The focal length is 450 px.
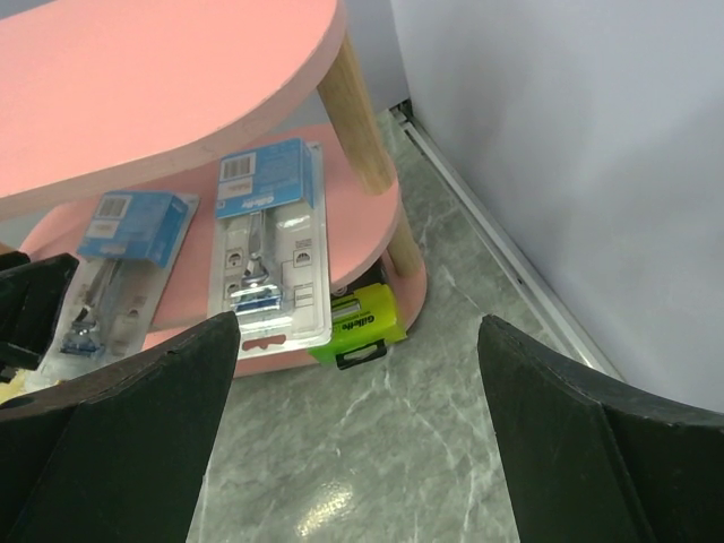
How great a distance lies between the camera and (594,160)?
330 millimetres

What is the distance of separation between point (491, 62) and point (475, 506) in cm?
41.5

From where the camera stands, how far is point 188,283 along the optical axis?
1.248 feet

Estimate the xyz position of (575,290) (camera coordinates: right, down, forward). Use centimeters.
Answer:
(22.0, 2.3, 47.5)

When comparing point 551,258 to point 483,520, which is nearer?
point 483,520

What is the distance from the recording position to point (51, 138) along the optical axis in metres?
0.232

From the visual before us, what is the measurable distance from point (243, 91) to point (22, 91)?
156 mm

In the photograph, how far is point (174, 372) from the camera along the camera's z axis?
0.103 metres

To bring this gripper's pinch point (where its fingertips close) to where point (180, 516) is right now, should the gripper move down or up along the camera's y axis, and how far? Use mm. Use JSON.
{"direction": "down", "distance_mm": 42}

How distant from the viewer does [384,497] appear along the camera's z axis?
0.446 meters

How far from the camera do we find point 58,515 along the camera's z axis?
6.9 cm

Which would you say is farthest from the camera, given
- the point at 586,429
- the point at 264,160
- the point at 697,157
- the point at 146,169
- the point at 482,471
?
the point at 482,471

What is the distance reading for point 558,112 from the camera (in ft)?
1.125

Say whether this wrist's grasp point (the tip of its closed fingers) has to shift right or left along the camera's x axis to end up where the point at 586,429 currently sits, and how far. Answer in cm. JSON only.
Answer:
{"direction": "right", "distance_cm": 4.2}

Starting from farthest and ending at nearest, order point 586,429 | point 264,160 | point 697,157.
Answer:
point 264,160
point 697,157
point 586,429

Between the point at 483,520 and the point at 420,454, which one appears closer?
the point at 483,520

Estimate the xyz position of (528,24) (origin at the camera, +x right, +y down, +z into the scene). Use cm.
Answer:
(11.5, -17.8, 32.1)

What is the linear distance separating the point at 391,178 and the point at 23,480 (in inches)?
13.09

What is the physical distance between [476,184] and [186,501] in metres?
0.553

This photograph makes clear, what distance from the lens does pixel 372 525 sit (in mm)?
438

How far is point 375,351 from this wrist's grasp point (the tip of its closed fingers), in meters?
0.314

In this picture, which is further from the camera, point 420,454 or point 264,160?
point 420,454

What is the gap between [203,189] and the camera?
0.426m

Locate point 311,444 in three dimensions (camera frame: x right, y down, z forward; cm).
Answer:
(-6.5, 19.2, 48.7)

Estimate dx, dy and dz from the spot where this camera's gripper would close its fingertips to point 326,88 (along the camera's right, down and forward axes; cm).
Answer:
(-2.2, -13.1, 12.8)

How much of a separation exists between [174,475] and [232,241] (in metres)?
0.301

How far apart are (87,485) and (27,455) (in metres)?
0.016
